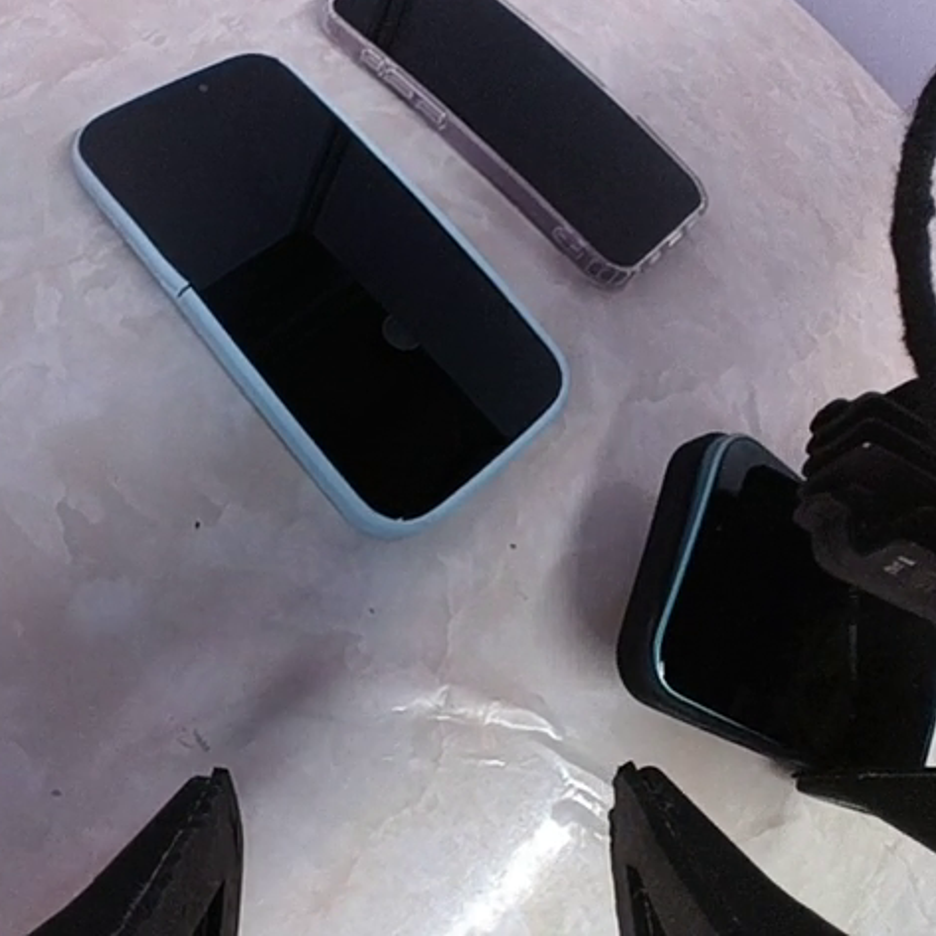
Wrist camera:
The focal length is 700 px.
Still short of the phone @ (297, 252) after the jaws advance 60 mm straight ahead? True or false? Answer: True
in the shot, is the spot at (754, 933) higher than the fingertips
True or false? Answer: False
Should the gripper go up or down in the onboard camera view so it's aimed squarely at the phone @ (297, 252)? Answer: up
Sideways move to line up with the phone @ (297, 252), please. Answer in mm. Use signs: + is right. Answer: -32
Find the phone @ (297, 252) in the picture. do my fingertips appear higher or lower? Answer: Lower
